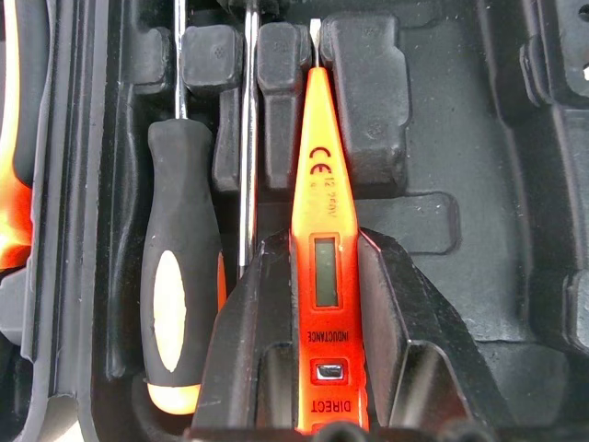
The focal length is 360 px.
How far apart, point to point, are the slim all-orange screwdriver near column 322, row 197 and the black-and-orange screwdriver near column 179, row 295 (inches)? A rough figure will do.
~2 in
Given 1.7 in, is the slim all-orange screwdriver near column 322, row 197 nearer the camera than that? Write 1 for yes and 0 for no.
0
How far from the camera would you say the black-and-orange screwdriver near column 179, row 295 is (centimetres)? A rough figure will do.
~9 cm
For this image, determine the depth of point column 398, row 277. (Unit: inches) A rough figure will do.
~3 in
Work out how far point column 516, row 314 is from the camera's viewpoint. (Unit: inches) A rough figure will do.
~4 in
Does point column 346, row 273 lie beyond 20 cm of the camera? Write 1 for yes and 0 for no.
0
